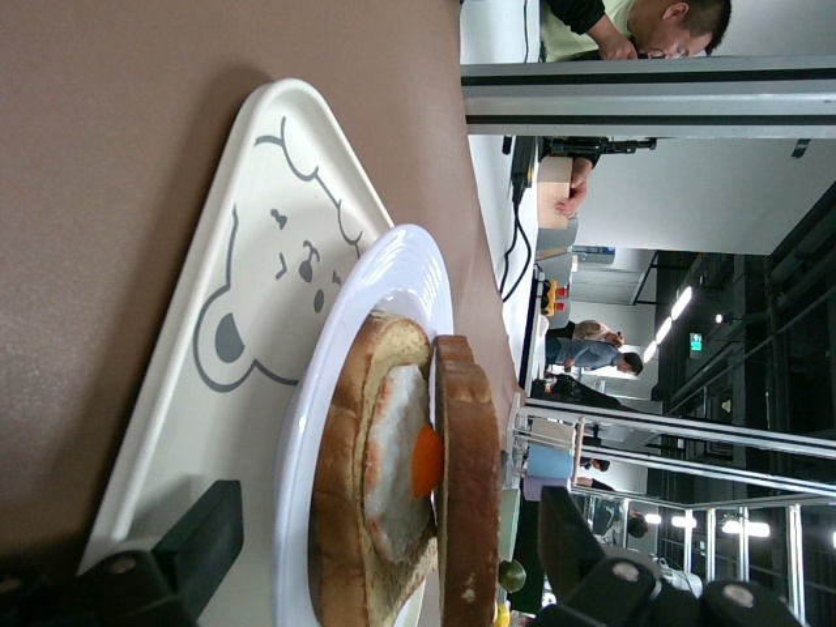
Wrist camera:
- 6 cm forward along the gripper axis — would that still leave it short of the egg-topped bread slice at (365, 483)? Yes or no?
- no
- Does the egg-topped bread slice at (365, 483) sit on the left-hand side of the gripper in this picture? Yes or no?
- yes
